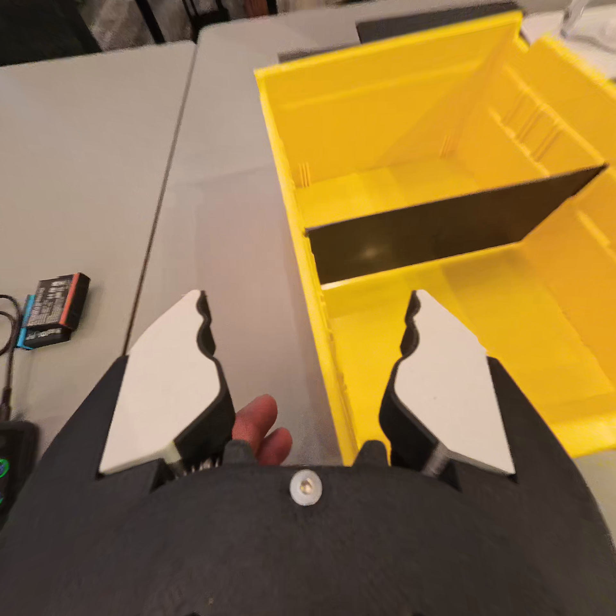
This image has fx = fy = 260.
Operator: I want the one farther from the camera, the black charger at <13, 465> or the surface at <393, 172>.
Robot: the surface at <393, 172>
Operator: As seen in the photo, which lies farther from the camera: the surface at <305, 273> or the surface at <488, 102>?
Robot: the surface at <488, 102>
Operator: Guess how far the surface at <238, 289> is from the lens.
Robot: around 0.248 metres
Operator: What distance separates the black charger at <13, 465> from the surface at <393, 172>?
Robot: around 0.418 metres
